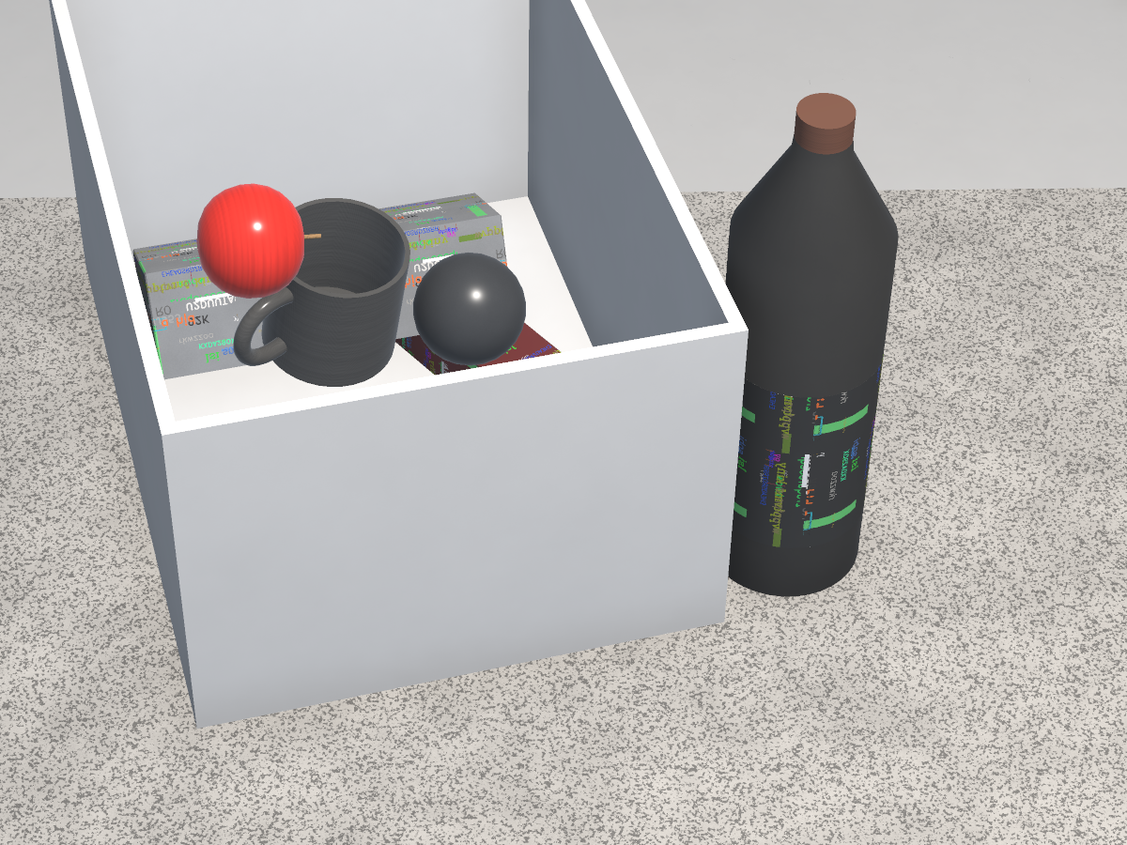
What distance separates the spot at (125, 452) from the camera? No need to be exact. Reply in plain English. Relative to the camera, the spot at (125, 452) sits at a depth of 5 feet.
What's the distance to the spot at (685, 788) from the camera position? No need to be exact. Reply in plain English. The z-distance from the camera to the spot at (685, 788) is 5 feet.
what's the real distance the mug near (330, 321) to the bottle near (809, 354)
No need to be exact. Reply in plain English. The 3D distance between the mug near (330, 321) and the bottle near (809, 354) comes to 1 foot.
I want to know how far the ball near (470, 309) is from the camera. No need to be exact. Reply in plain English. As far as I can tell, the ball near (470, 309) is 5 feet from the camera.
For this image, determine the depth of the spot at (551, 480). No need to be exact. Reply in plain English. In camera coordinates, the spot at (551, 480) has a depth of 5 feet.
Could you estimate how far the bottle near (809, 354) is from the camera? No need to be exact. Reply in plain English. The depth at the bottle near (809, 354) is 5 feet.
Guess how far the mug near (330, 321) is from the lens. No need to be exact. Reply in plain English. The depth of the mug near (330, 321) is 5 feet.
